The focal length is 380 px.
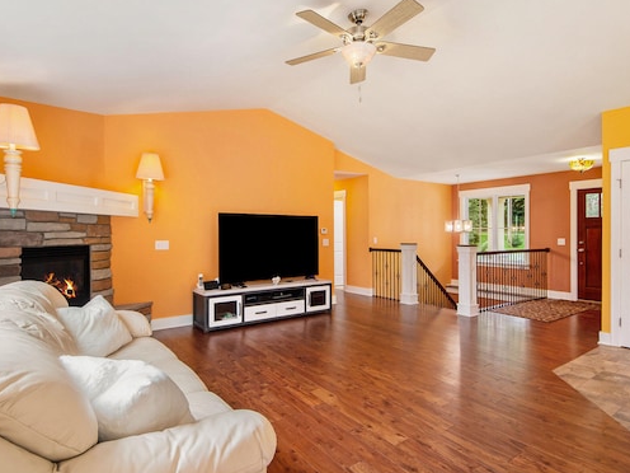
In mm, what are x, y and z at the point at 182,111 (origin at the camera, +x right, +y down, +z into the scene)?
(-1736, -1643, 4918)

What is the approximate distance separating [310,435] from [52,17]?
119 inches

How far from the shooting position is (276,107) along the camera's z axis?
5.62 metres

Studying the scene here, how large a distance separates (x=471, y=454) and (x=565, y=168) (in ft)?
21.1

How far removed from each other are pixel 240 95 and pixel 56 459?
14.3ft

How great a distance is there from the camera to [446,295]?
7302mm

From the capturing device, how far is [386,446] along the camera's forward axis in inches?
87.9

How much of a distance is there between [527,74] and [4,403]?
455cm

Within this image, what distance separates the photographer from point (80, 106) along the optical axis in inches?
161

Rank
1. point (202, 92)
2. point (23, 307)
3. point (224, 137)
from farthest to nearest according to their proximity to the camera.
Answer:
point (224, 137)
point (202, 92)
point (23, 307)

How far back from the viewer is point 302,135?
608 centimetres

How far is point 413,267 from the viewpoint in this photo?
637 centimetres

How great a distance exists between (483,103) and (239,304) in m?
3.89

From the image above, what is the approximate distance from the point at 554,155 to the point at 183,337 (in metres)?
5.63

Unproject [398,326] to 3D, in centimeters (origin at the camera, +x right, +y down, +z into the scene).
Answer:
(110, 117, 498)

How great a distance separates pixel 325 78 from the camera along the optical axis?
15.0ft

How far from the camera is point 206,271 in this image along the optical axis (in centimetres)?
518

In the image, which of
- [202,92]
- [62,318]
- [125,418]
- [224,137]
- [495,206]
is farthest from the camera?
[495,206]

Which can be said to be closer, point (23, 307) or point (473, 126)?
point (23, 307)

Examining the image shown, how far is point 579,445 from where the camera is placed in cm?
223

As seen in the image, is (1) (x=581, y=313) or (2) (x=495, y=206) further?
(2) (x=495, y=206)

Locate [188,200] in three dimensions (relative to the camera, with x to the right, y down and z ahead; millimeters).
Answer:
(-1681, -488, 5037)

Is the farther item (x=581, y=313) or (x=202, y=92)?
(x=581, y=313)
